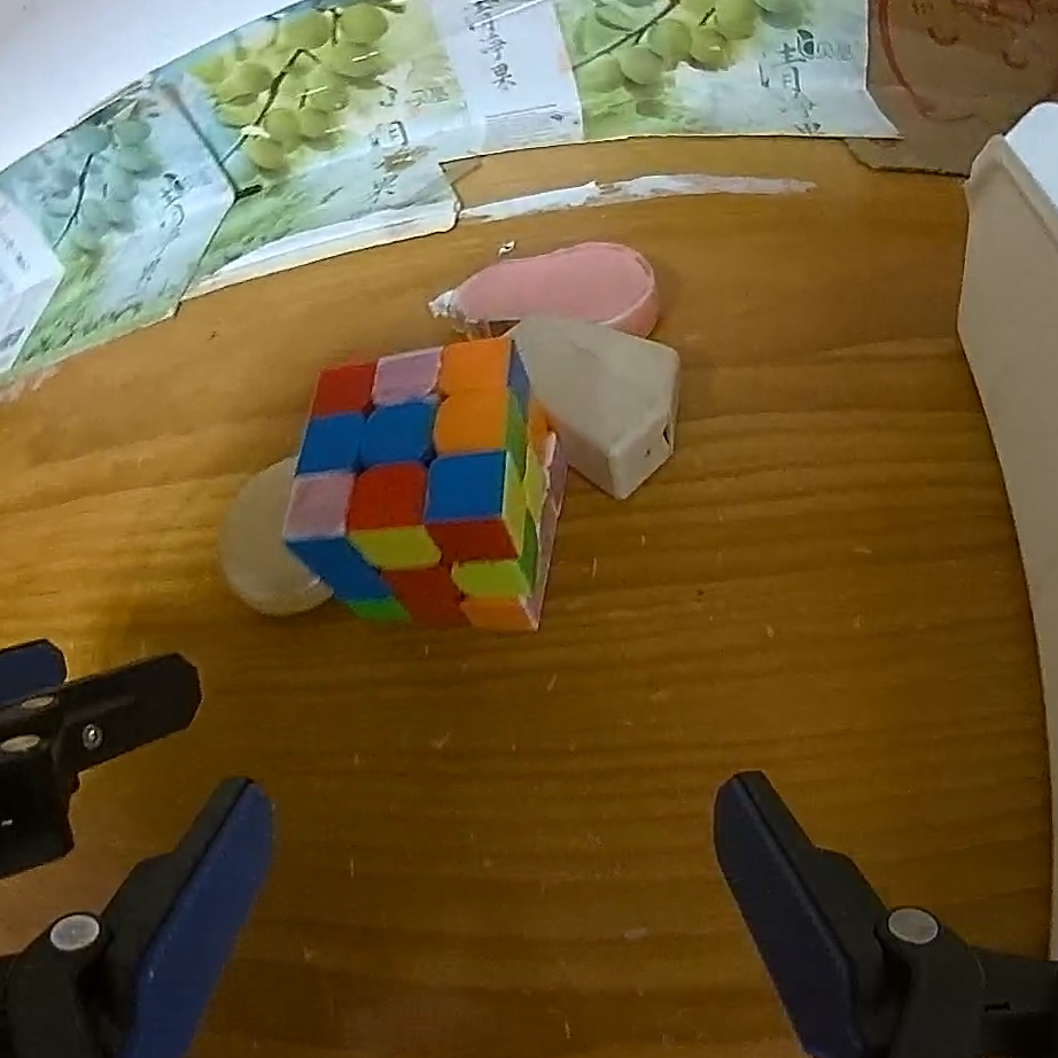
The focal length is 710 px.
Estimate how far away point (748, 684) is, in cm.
17.0
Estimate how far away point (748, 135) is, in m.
0.265
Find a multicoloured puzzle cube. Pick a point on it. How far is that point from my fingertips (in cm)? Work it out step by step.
Where the fingertips would meet: at (502, 791), depth: about 12.9 cm
Multicoloured puzzle cube: at (430, 472), depth: about 15.5 cm
Forward = object depth - fingertip depth = 15.5 - 12.9 = 2.6 cm
Right of the fingertips: about -1.6 cm
Down from the fingertips: about -6.4 cm
Total distance = sqrt(forward^2 + right^2 + down^2) = sqrt(2.6^2 + (-1.6)^2 + (-6.4)^2) = 7.1 cm
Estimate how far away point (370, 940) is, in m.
0.167
